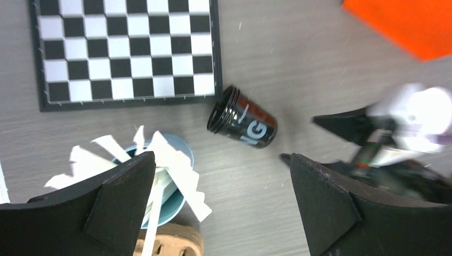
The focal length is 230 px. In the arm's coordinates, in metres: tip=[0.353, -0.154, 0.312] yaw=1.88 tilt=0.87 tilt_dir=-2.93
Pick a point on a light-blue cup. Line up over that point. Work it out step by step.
Light-blue cup: pixel (173, 205)
Going straight down, the gripper lands at: (207, 137)
Error right in the picture ≈ -0.050 m
Error up in the picture ≈ -0.089 m
Picture right, in the arm's axes = (cos(yaw), sin(yaw)) = (cos(1.88), sin(1.88)) = (-0.304, 0.953)
Picture up, in the arm's axes = (-sin(yaw), cos(yaw)) = (-0.953, -0.304)
Move = error right × picture right + error up × picture up = -0.050 × (-0.304, 0.953) + (-0.089) × (-0.953, -0.304) = (0.100, -0.021) m
New position = tip + move = (0.353, -0.154) + (0.100, -0.021) = (0.453, -0.175) m
Distance to move = √(0.100² + (-0.021)²) = 0.102 m
Lined up before the move (within 0.02 m)? 0.102 ≥ 0.02, so no
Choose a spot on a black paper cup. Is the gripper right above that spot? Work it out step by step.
Black paper cup: pixel (240, 121)
Going straight down, the gripper lands at: (207, 137)
Error right in the picture ≈ 0.050 m
Error up in the picture ≈ 0.029 m
Picture right, in the arm's axes = (cos(yaw), sin(yaw)) = (cos(1.88), sin(1.88)) = (-0.304, 0.953)
Picture up, in the arm's axes = (-sin(yaw), cos(yaw)) = (-0.953, -0.304)
Move = error right × picture right + error up × picture up = 0.050 × (-0.304, 0.953) + 0.029 × (-0.953, -0.304) = (-0.043, 0.039) m
New position = tip + move = (0.353, -0.154) + (-0.043, 0.039) = (0.310, -0.115) m
Distance to move = √((-0.043)² + 0.039²) = 0.058 m
Lined up (within 0.02 m)? 0.058 ≥ 0.02, so no
